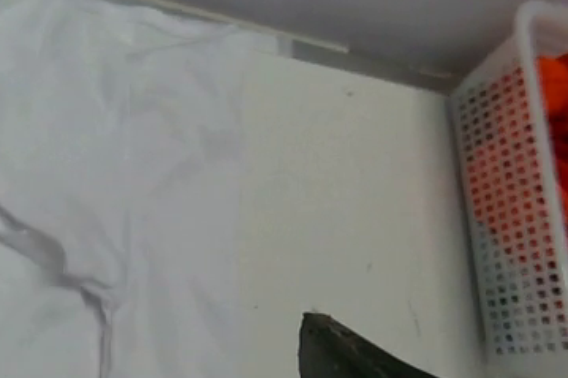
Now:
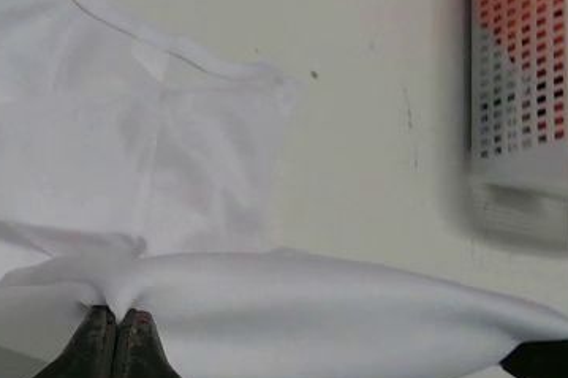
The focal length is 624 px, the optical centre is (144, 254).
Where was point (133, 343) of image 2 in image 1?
on the gripper
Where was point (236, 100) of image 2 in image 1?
[239, 360]
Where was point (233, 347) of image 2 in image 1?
out of view
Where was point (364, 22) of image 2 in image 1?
[359, 247]
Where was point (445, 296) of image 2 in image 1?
out of view
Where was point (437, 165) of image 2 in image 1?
[452, 365]
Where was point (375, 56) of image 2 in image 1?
[374, 276]
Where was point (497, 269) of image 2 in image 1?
out of view
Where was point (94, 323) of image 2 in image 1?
on the gripper
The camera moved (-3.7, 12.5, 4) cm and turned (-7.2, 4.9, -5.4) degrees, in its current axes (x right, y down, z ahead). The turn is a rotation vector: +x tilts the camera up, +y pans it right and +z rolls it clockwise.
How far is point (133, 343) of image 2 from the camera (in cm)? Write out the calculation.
Match in image 1: it moves with the camera, so can't triangulate
Depth by eye ≈ 11.7 cm
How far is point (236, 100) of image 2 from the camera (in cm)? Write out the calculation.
Match in image 1: (239, 360)
Lens distortion: small
Corrected for the turn = (239, 360) rotated by (7.2, -4.9, 5.4) degrees = (178, 286)
Shift in y = 286 − 100 = 186 px
Pixels from centre = 286 − 254 = 32 px
Depth = (focal length × move down − pixels from centre × move ahead) / shift = (624 × 12.5 − 32 × 4) / 186 = (7800 − 128) / 186 = 7672 / 186 = 41.2 cm
